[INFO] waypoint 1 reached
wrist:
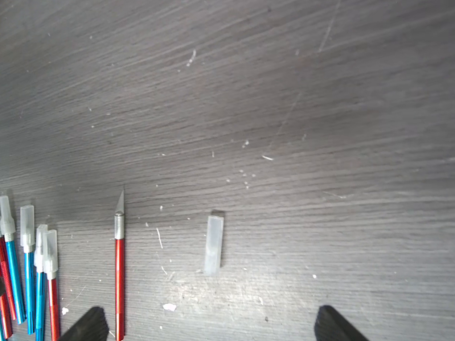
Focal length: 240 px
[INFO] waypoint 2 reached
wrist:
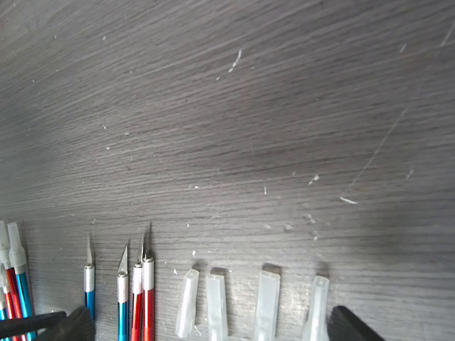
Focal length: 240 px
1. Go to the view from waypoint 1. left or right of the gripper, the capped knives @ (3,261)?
left
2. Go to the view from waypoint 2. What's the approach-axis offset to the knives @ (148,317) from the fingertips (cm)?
about 5.8 cm
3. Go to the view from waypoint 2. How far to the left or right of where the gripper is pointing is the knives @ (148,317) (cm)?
5.2 cm left
